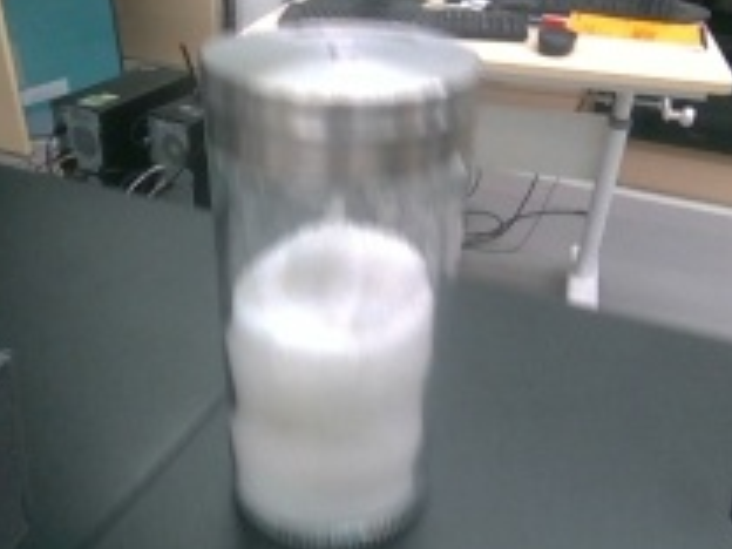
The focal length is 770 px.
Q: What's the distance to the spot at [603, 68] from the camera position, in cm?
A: 122.4 centimetres
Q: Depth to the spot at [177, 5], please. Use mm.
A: 3090 millimetres
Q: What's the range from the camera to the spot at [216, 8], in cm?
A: 305.3 centimetres
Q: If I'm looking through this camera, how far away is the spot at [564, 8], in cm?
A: 148.6 centimetres
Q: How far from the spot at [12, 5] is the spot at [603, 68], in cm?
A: 214.6 centimetres
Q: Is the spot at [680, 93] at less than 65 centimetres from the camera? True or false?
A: false
